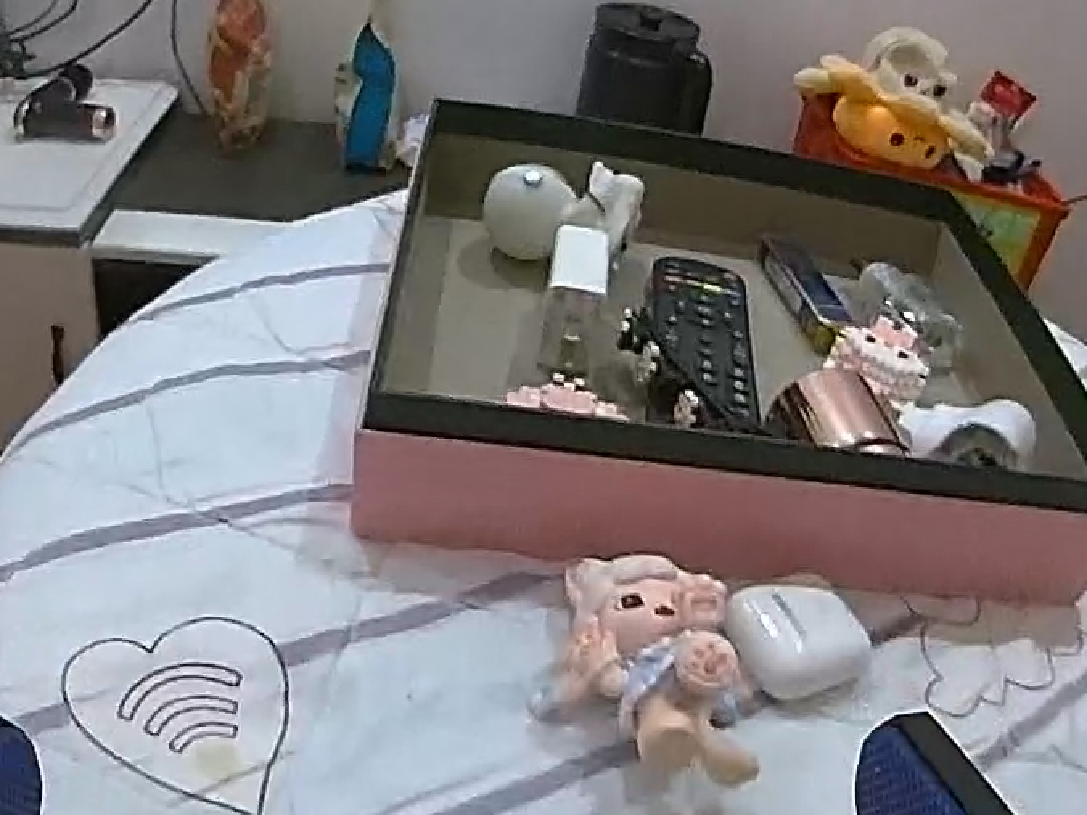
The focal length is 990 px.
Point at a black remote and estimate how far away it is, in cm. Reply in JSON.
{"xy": [682, 304], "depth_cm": 41.8}
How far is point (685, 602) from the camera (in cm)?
26.6
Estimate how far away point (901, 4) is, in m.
1.131
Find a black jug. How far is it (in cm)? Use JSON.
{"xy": [645, 65], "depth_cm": 108.1}
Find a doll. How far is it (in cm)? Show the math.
Location: (645, 645)
Edge pixels: (642, 763), (683, 572)
Span in pixels = √((683 − 642)² + (763 − 572)²) = 195 px
Actual span ≈ 5.5 cm
Depth = focal length × actual span ÷ span in pixels = 990 × 5.5 ÷ 195 = 27.9 cm
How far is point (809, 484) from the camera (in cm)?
30.0
